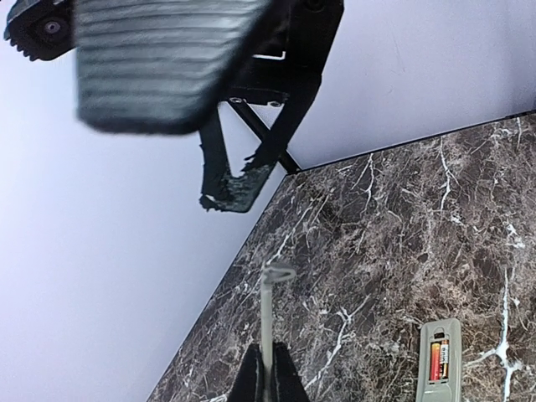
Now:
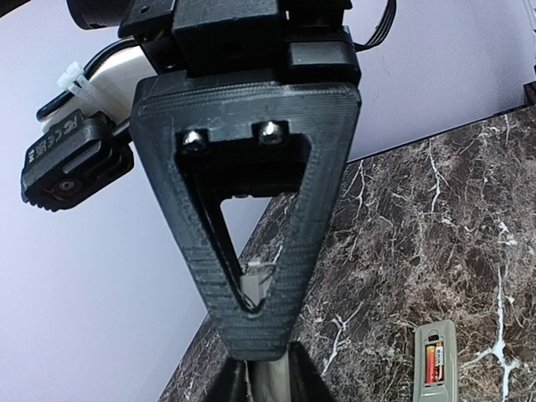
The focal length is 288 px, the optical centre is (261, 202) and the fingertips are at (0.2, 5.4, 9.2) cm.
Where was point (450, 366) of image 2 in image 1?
[455, 364]
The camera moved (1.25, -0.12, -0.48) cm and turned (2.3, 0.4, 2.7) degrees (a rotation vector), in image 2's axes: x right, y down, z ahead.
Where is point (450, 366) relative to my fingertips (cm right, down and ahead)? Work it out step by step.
Match in image 1: (455, 364)
Lens distortion: too large to triangulate
Depth by eye ≈ 21.2 cm
Right of the camera ≈ 19.1 cm
Down from the camera ≈ 16.5 cm
Offset = (right, down, depth) − fingertips = (19.1, 16.5, 21.2) − (0.2, 5.4, 9.2) = (18.9, 11.1, 12.0) cm
If I closed now, would that point be between the fingertips? no
